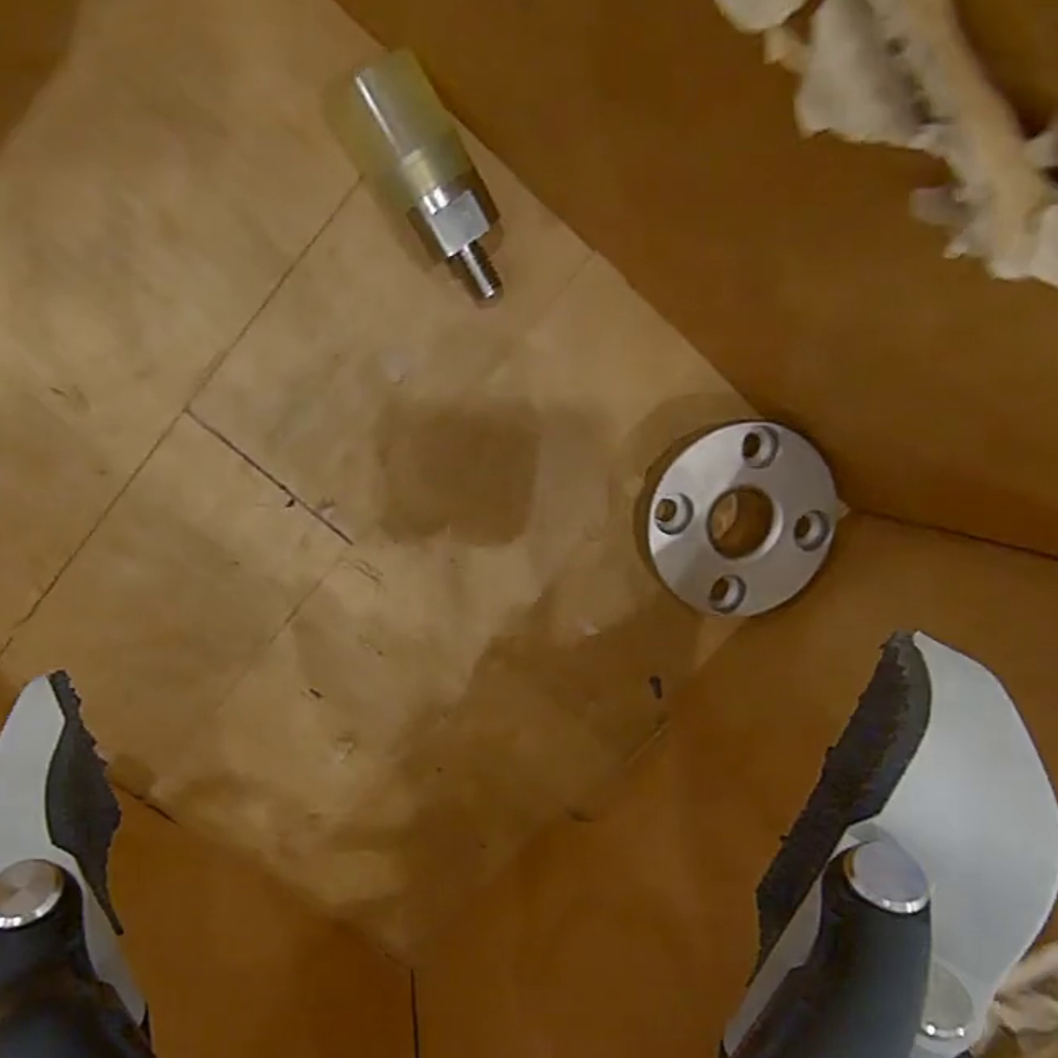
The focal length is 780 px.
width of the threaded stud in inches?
0.9 inches or so.
